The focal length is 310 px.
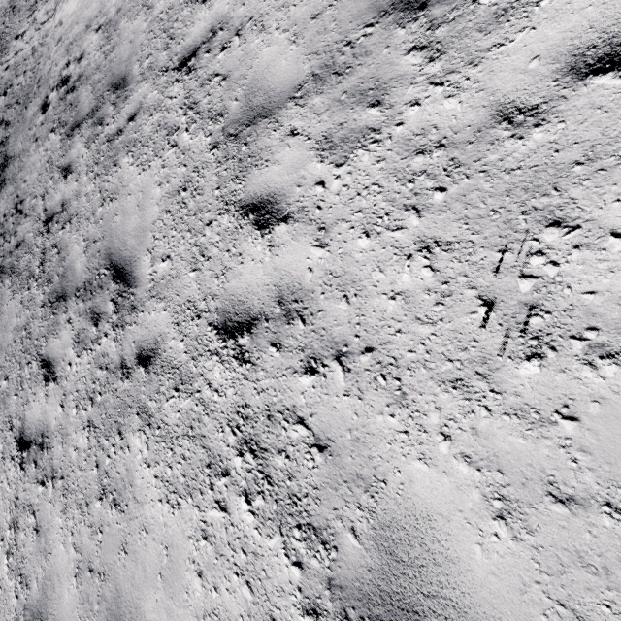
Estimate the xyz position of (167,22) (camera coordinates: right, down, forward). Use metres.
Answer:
(-2.32, -4.66, 5.03)

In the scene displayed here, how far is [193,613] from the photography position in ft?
7.74

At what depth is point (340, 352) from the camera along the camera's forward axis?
2.12m

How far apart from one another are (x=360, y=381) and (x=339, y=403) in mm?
209

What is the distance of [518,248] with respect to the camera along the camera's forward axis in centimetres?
167

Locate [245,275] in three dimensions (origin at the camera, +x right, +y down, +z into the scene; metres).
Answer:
(-0.58, -0.32, 2.77)

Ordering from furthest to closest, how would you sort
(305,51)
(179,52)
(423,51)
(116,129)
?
(116,129) > (179,52) > (305,51) > (423,51)

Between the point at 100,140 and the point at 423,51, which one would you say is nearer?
the point at 423,51

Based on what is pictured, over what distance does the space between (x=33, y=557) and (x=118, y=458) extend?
6.13 feet

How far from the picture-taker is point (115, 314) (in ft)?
12.8

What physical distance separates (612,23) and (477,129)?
682 millimetres

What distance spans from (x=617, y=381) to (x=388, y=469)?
1173 mm

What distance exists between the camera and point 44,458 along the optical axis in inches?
158

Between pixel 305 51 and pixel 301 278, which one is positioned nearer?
pixel 301 278

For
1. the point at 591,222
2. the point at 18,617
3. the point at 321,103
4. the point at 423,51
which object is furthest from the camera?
the point at 18,617

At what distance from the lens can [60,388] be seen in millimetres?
4188

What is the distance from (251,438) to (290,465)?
1.31 ft

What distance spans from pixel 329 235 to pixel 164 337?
2.08 meters

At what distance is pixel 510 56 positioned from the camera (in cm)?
183

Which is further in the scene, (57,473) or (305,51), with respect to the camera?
(57,473)

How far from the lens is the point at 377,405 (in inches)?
75.4

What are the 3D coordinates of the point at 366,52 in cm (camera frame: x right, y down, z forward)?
(45, -209, 252)

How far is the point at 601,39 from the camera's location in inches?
62.0
